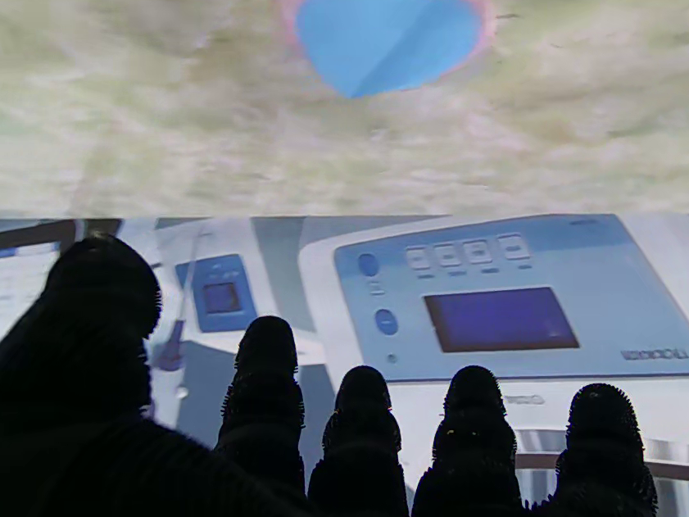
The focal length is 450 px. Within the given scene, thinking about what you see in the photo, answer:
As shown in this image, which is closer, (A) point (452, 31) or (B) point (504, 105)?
(A) point (452, 31)

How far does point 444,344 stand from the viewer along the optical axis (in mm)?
465

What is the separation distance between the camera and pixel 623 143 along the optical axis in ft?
0.907

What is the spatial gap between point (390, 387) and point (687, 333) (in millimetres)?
289

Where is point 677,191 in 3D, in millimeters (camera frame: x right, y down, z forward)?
(262, -53, 343)

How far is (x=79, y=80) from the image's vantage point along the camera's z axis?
26.0 centimetres

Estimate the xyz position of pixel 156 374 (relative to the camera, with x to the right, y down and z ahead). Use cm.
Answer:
(-23.6, 14.6, 56.5)

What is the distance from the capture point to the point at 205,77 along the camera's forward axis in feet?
0.803

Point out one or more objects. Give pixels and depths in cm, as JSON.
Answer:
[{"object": "blue paper", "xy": [388, 34], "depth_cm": 19.5}]

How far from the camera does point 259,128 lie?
11.73 inches

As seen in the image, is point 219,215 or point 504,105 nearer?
point 504,105

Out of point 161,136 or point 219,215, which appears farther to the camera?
point 219,215

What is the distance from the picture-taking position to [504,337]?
1.477 feet

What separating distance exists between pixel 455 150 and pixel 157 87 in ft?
0.622

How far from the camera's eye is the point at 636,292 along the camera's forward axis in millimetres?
428

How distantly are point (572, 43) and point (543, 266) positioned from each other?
0.304 meters

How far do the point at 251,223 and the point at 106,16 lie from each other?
0.382 metres

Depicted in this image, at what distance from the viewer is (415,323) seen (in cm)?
48.0
